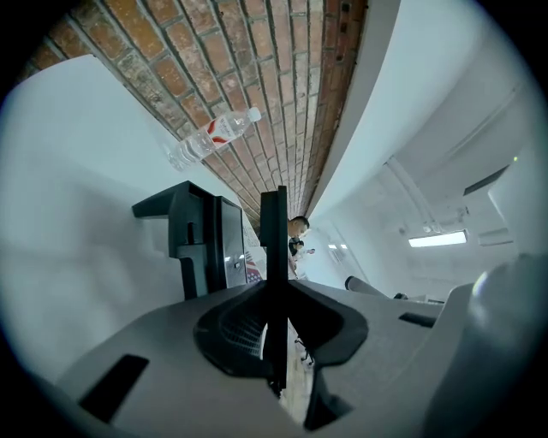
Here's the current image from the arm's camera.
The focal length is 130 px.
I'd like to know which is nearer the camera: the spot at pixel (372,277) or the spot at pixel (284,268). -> The spot at pixel (284,268) is closest.
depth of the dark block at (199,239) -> It's 117 millimeters away.
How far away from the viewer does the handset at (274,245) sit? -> It's 99 millimeters away.
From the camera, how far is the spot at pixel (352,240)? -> I'd estimate 2929 millimeters.
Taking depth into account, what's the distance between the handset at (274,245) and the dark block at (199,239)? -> ~77 millimeters
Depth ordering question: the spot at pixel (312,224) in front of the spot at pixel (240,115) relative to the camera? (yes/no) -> no
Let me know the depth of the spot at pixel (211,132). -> Maybe 225 millimeters.
